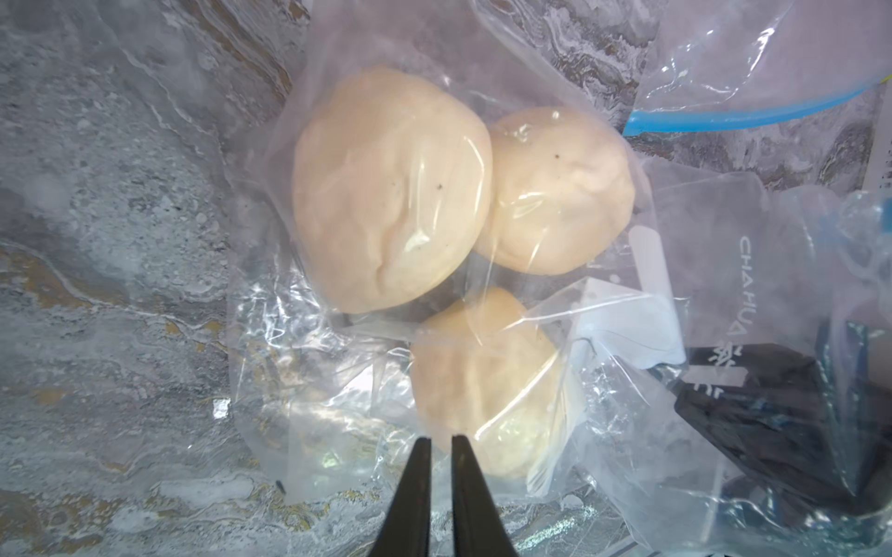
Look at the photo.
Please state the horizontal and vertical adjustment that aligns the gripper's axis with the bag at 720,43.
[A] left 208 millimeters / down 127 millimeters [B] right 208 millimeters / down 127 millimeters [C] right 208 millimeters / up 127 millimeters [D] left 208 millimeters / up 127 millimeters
C
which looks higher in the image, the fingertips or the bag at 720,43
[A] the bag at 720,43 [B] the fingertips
A
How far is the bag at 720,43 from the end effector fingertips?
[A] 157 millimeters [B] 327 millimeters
B
